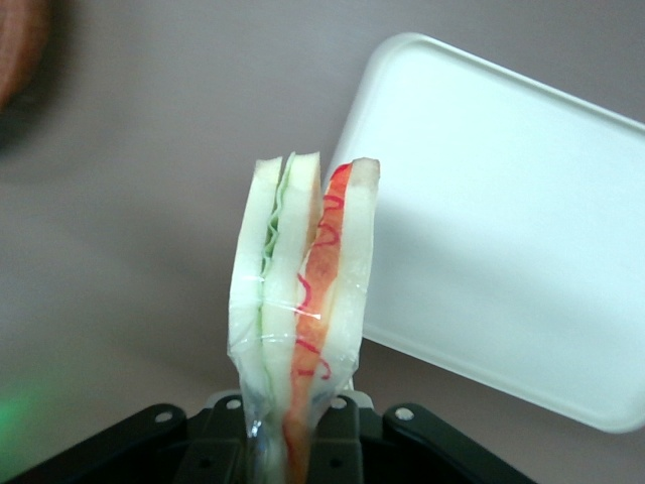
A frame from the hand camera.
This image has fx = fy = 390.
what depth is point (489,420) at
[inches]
about 16 inches
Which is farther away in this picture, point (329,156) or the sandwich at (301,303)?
point (329,156)
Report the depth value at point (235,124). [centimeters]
about 34 centimeters
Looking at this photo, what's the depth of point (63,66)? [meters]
about 0.34 meters
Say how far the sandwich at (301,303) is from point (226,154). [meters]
about 0.27 meters
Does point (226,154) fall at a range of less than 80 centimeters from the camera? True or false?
true
